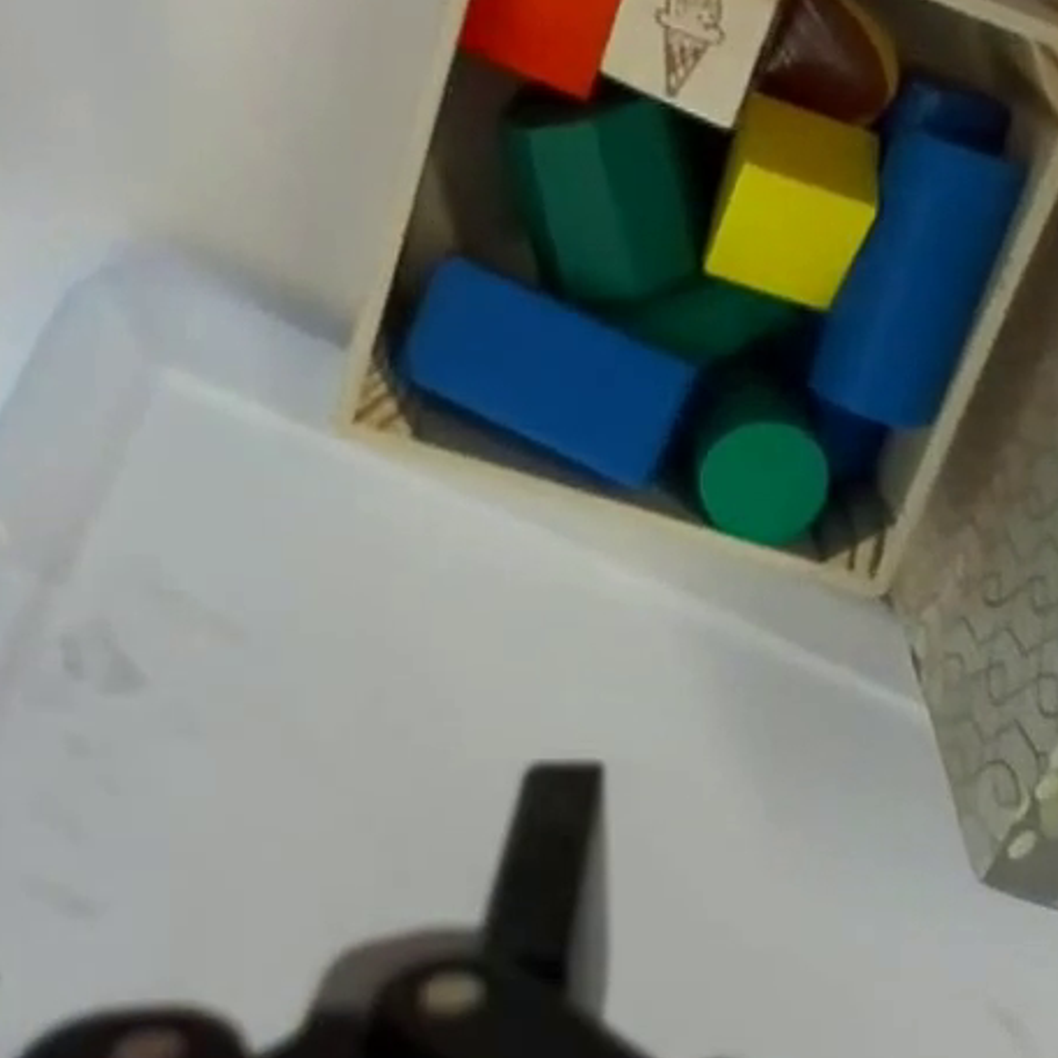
If the gripper were lined up over the yellow block at (803, 161) but meant to reach the blue block at (513, 358), which way should it shift in the image, right or left?
(A) right
(B) left

(B)

If you removed whichever of the yellow block at (803, 161) or the blue block at (513, 358) is further right in the image, which would remain?
(A) the blue block
(B) the yellow block

(A)

